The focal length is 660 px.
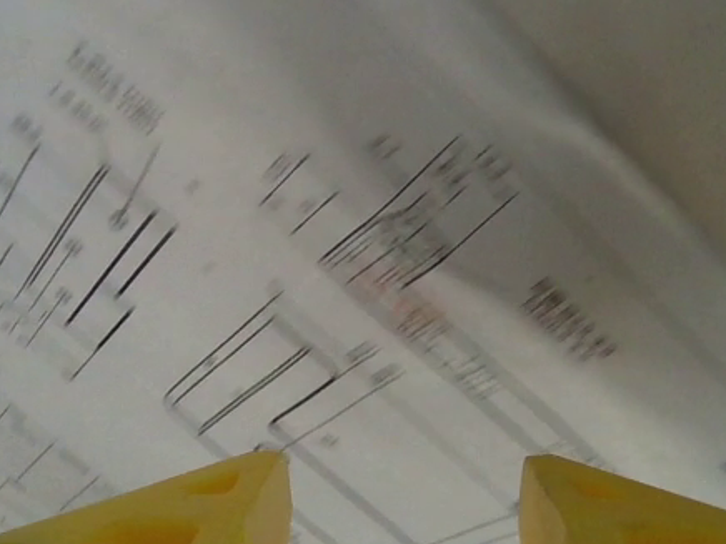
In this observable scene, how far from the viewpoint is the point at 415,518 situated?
15.0 centimetres

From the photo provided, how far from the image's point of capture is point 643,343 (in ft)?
0.337

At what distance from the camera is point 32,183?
130 mm

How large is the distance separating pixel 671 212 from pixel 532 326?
0.030m

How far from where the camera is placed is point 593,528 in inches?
2.69

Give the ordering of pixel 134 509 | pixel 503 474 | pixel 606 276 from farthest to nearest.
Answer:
pixel 503 474 → pixel 606 276 → pixel 134 509

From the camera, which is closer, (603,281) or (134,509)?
(134,509)

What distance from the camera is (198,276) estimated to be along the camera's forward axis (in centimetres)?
12.9

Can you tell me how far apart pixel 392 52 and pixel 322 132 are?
1.8cm

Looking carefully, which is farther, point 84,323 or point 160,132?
point 84,323

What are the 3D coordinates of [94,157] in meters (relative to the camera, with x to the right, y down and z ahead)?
(-0.049, -0.021, 0.120)

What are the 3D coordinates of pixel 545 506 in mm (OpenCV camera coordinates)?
(22, 28, 79)

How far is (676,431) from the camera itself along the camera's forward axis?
11.1cm

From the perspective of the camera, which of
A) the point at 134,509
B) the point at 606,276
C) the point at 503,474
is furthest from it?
the point at 503,474

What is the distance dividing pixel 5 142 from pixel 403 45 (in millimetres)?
82

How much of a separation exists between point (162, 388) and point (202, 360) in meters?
0.018

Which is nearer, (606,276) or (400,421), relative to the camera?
(606,276)

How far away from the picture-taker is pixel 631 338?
10.3 cm

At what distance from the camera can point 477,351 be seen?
0.115 metres

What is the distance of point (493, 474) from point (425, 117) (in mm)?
77

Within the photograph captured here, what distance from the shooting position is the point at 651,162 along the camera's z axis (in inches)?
3.39

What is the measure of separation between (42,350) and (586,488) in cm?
13.5

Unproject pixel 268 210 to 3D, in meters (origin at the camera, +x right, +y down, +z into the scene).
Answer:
(-0.016, -0.011, 0.113)
